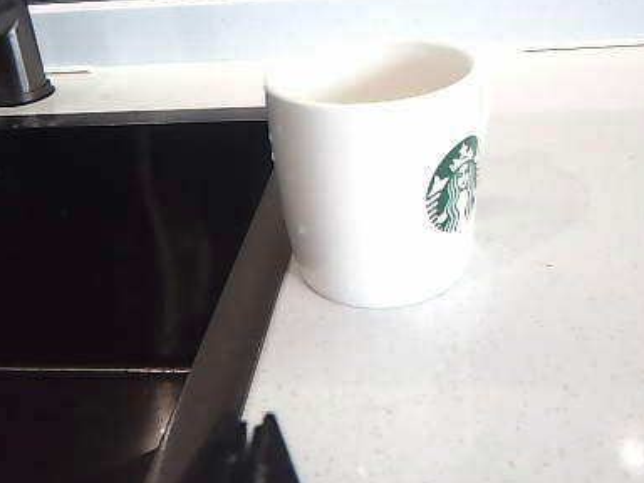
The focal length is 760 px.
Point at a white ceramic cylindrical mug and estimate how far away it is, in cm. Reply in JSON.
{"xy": [376, 128], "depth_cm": 26.8}
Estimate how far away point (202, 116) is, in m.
0.51
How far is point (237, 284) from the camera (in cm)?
32.7
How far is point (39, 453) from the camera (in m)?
0.51
